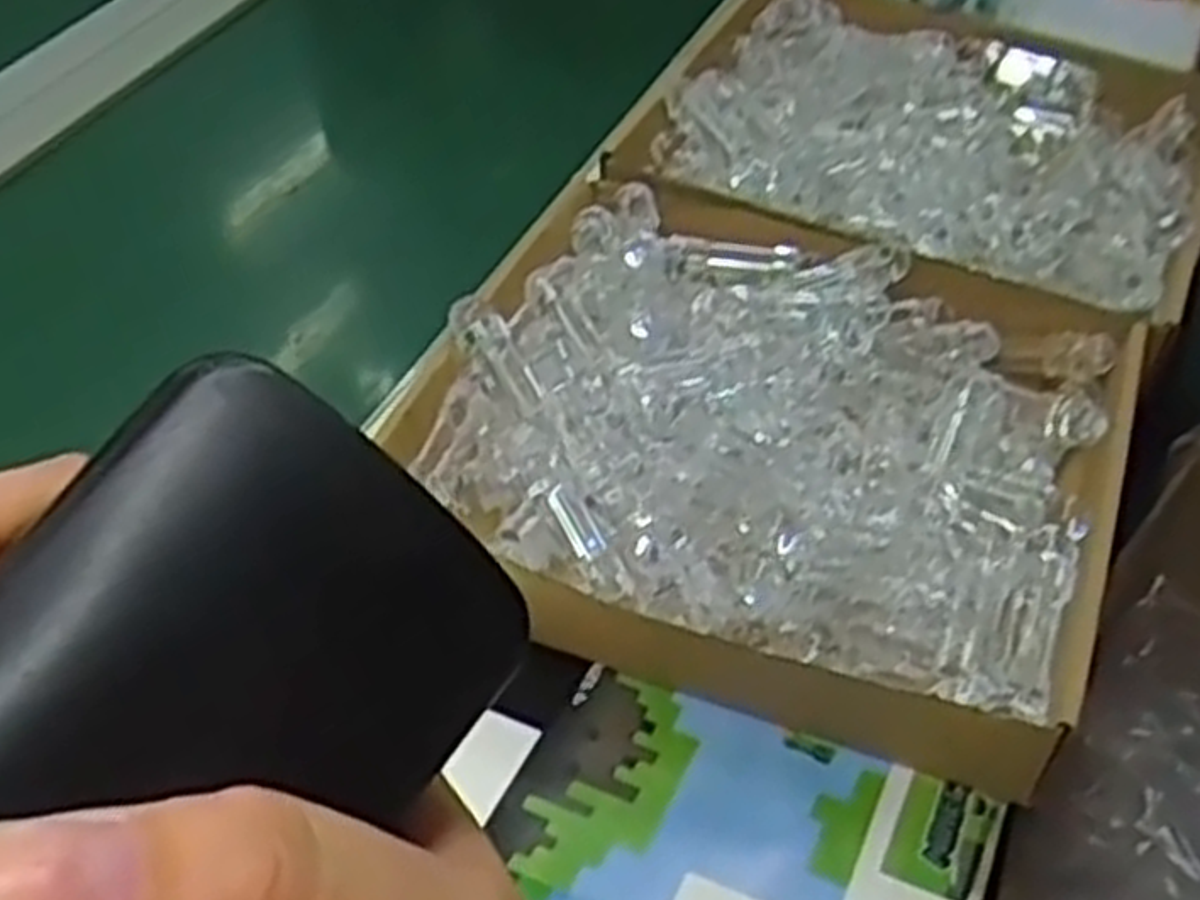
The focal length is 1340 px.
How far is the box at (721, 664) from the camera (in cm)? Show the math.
Edges: (380, 409), (1102, 615)
Physical size ≈ 34.6 cm
Size in the image = √((1102 - 380)² + (615 - 409)²) = 751 px
Distance from the camera = focal length · physical size / size in the image = 1340 · 34.6 / 751 = 61.7 cm
